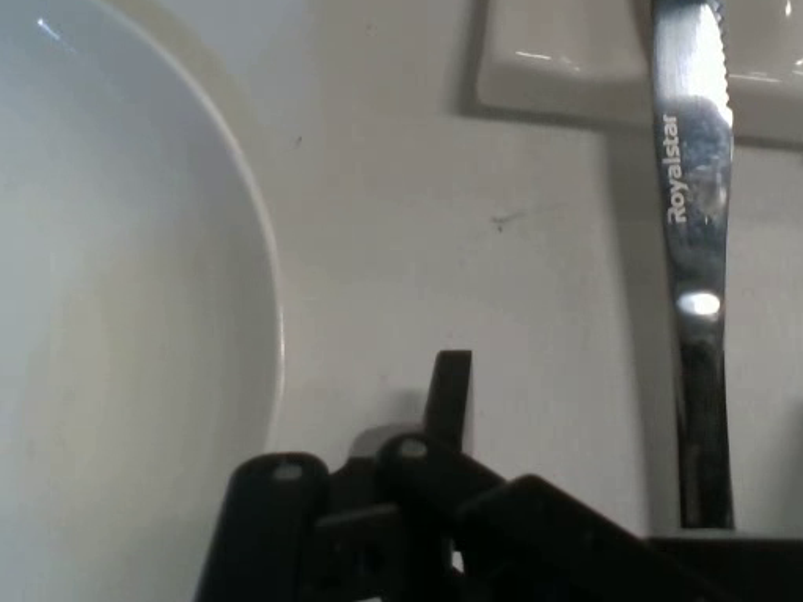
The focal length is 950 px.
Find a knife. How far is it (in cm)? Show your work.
Location: (693, 118)
Edge pixels: (660, 188), (728, 186)
Span in the image = √((728 − 660)² + (188 − 186)²) = 68 px
Physical span ≈ 1.5 cm
Distance from the camera = focal length × physical span ÷ span in the image = 950 × 1.5 ÷ 68 = 21.0 cm
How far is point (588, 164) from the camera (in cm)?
22.7
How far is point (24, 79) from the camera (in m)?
0.208
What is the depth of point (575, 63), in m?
0.213
